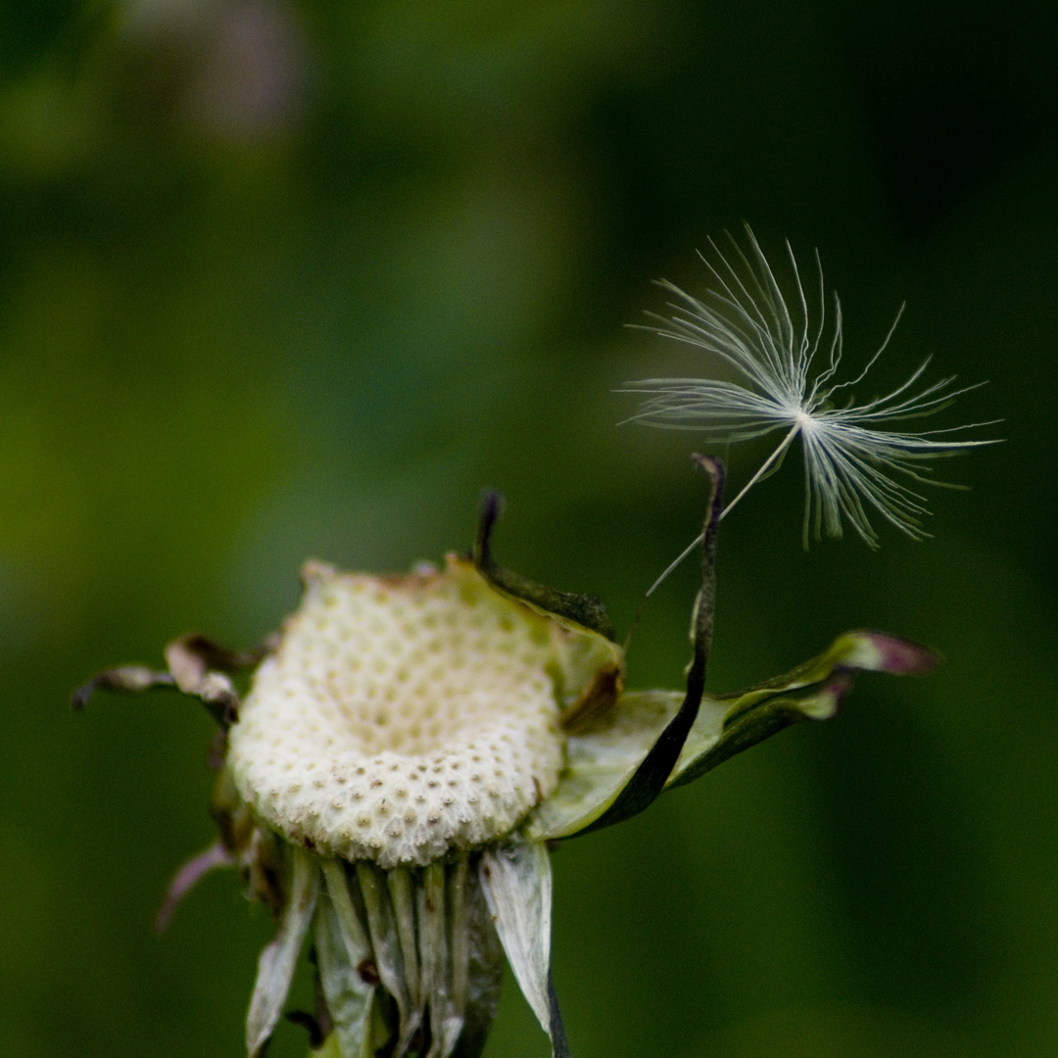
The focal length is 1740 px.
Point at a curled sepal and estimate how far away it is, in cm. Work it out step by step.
Position in the image: (709, 727)
Edges: (525, 829), (925, 648)
Apparent span = √((925 − 525)² + (829 − 648)²) = 439 px
Real span ≈ 1.1 cm
Depth = focal length × real span / apparent span = 1740 × 1.1 / 439 = 4.4 cm
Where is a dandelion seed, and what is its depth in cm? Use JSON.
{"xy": [801, 400], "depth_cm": 4.8}
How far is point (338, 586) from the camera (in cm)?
4.8
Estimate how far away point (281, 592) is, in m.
0.061
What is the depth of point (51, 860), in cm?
6.0
